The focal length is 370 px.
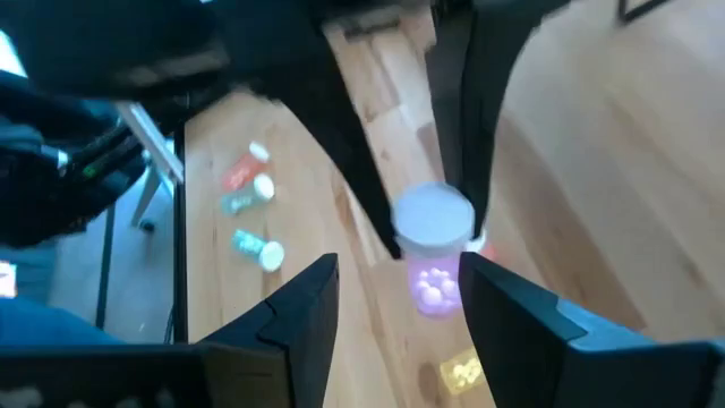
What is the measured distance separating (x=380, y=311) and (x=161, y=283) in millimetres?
1649

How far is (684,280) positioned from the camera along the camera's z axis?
0.755 ft

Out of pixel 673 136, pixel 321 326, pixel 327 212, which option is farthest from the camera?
pixel 327 212

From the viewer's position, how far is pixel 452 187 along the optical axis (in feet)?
0.419

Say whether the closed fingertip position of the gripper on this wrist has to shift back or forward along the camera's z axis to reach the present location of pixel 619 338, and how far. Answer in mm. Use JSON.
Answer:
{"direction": "back", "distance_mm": 49}

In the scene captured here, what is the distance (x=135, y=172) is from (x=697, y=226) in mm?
1445

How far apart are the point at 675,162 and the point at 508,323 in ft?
0.866

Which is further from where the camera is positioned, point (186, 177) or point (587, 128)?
point (186, 177)

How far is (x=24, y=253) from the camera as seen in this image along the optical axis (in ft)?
6.325

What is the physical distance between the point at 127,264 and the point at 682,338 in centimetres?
210.8

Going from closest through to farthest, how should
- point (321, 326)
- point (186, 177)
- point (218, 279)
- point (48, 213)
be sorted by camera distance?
1. point (321, 326)
2. point (218, 279)
3. point (186, 177)
4. point (48, 213)

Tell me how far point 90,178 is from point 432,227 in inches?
27.65

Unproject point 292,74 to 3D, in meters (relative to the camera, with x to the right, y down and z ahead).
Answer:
(-0.020, -0.034, 0.096)

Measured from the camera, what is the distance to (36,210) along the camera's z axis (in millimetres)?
1112

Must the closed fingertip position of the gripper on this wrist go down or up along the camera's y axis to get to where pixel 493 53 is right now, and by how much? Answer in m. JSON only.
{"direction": "up", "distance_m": 0.060}

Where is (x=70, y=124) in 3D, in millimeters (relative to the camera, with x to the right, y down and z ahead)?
(-957, -257, 1156)

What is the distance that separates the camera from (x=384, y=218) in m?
0.128

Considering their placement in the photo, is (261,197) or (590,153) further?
(261,197)

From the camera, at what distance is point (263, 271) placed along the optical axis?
15.13 inches

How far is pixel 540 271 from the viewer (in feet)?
0.890

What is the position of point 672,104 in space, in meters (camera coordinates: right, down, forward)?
(0.226, -0.075, 0.271)

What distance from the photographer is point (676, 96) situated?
27.1 centimetres

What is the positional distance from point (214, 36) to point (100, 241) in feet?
7.769

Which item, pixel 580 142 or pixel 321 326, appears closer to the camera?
pixel 321 326

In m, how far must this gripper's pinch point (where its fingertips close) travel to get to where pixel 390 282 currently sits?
0.216

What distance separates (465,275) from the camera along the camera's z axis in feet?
0.330

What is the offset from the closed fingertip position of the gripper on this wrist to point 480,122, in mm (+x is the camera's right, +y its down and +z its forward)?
(23, -43, 1)
